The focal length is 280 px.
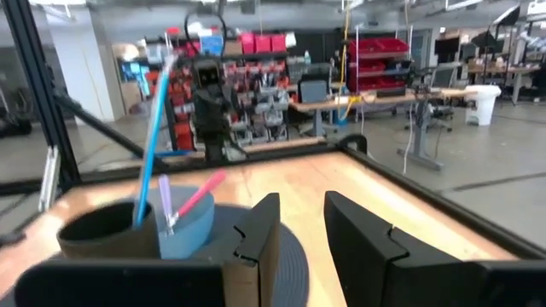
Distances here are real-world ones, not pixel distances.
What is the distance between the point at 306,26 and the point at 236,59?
10.969 ft

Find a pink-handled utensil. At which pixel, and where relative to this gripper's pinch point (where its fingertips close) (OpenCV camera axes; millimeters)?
[200, 195], offset (-125, 45, 324)

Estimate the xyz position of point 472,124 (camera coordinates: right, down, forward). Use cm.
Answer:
(309.2, -47.1, 426.6)

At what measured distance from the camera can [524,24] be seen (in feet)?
14.730

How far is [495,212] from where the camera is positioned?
1911mm

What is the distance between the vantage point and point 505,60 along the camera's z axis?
465.4cm

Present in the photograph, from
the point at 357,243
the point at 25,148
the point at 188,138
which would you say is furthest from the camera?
the point at 25,148

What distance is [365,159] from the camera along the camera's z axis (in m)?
0.696

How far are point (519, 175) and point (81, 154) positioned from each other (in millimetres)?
4893

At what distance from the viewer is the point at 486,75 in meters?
4.723

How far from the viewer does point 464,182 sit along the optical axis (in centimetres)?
240.8

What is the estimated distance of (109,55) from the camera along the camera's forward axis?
4.824m

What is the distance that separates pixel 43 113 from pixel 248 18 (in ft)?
15.978

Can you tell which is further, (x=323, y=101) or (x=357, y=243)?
(x=323, y=101)

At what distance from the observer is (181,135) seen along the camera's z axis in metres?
2.759

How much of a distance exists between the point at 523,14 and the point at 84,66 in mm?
7350

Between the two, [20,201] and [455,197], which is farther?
[455,197]

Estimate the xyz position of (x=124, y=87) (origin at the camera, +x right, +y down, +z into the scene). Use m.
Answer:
(-2.720, -1.230, 4.988)
